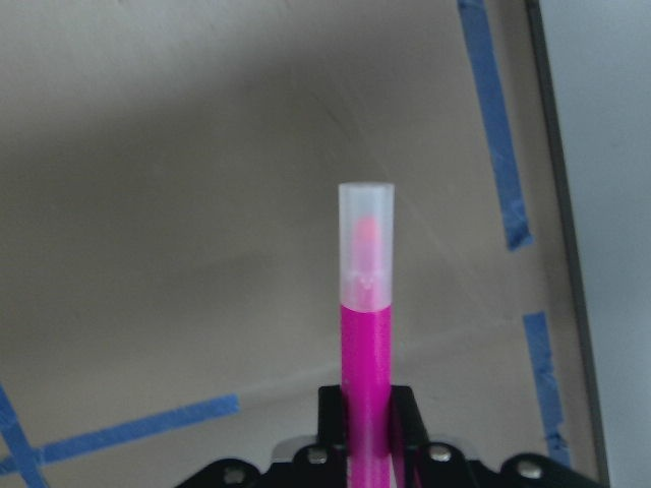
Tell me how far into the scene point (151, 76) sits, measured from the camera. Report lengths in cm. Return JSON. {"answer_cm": 17.8}
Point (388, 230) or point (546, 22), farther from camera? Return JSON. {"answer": "point (546, 22)"}
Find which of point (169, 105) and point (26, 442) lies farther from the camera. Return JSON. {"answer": "point (26, 442)"}
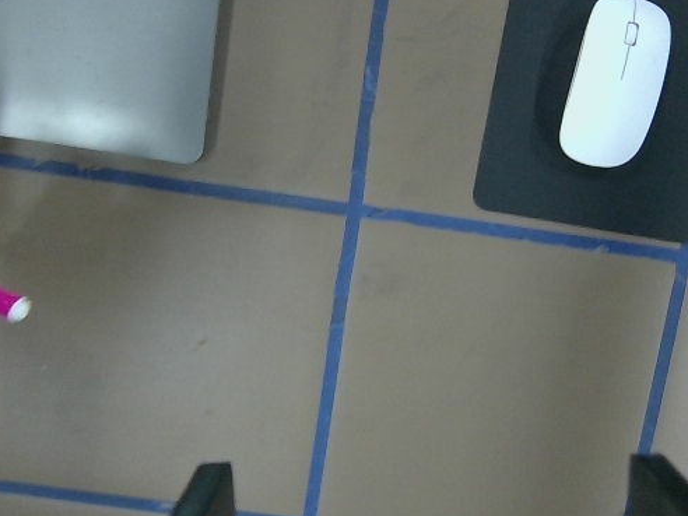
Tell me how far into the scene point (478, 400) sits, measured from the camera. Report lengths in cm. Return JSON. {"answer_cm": 47.2}
